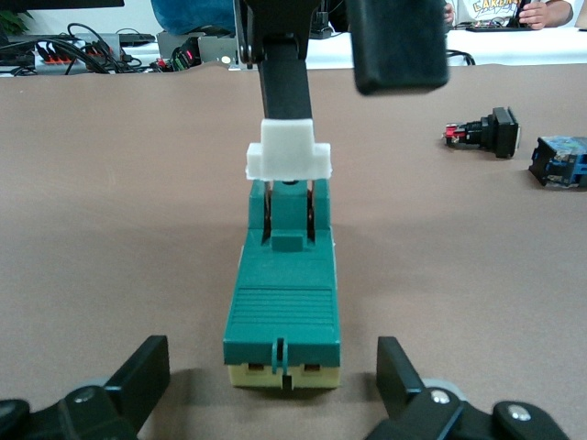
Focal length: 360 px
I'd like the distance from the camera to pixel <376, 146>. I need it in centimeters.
Along the camera's viewing axis, pixel <376, 146> is 35.2 centimeters out.
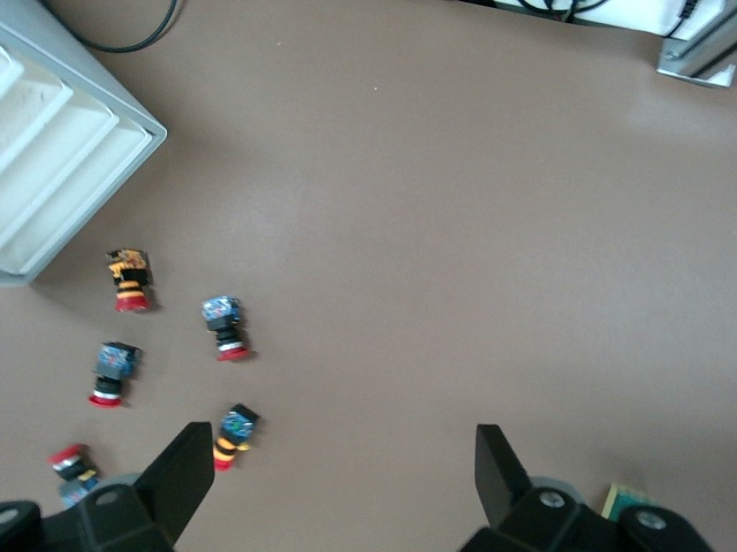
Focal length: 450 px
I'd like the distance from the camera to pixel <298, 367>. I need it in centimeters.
Along the camera's viewing axis, pixel <298, 367> is 56.1 centimeters out.
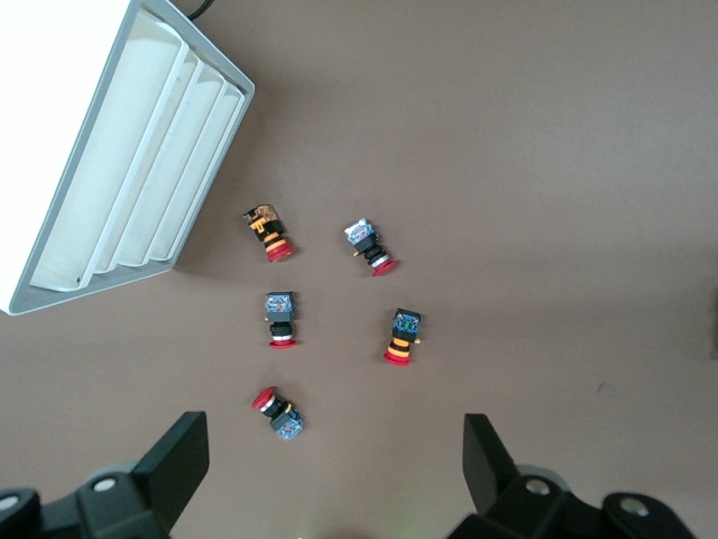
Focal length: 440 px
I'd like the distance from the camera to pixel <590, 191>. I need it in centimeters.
Along the camera's viewing axis, pixel <590, 191> is 59.2 centimeters out.
